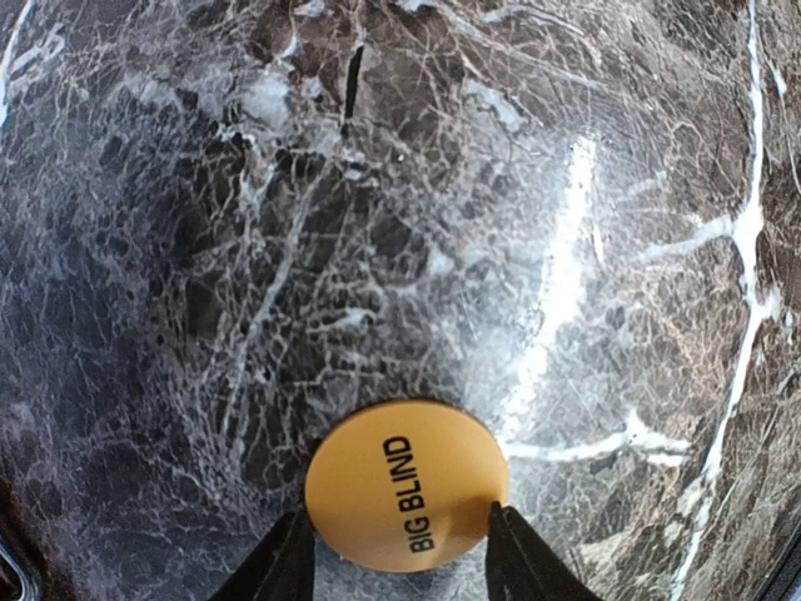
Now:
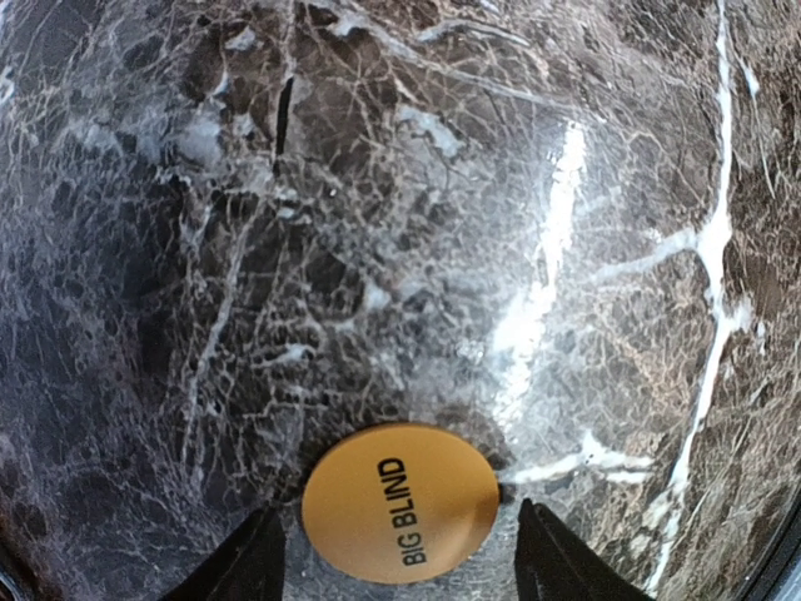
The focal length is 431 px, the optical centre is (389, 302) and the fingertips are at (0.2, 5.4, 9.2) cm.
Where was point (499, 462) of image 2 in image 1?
[549, 438]
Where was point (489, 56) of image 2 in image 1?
[548, 42]
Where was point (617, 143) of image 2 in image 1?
[663, 131]
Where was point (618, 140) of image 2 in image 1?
[664, 128]
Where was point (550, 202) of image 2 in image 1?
[603, 181]
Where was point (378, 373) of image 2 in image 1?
[438, 341]
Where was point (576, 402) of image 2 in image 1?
[623, 379]
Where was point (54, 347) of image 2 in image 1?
[89, 308]
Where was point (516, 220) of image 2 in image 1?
[573, 197]
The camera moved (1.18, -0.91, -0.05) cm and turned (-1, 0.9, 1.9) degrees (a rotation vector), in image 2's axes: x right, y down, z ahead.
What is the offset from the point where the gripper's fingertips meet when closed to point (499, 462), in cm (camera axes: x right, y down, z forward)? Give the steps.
In image 1: (549, 438)
Lens distortion: too large to triangulate
Depth by eye: about 9.9 cm
Right of the camera: about 2.7 cm
Down from the camera: about 4.0 cm
Offset = (right, down, depth) - fingertips = (2.7, 4.0, 9.9) - (0.2, 5.4, 9.2) = (2.5, -1.4, 0.7) cm
Would the fingertips close on that exact spot? maybe
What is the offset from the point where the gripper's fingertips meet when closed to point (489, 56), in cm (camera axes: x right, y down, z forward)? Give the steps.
In image 1: (548, 42)
Lens distortion: too large to triangulate
Depth by eye: about 8.4 cm
Right of the camera: about 2.2 cm
Down from the camera: about -5.5 cm
Offset = (right, down, depth) - fingertips = (2.2, -5.5, 8.4) - (0.2, 5.4, 9.2) = (2.0, -10.9, -0.8) cm
Would the fingertips close on that exact spot? no
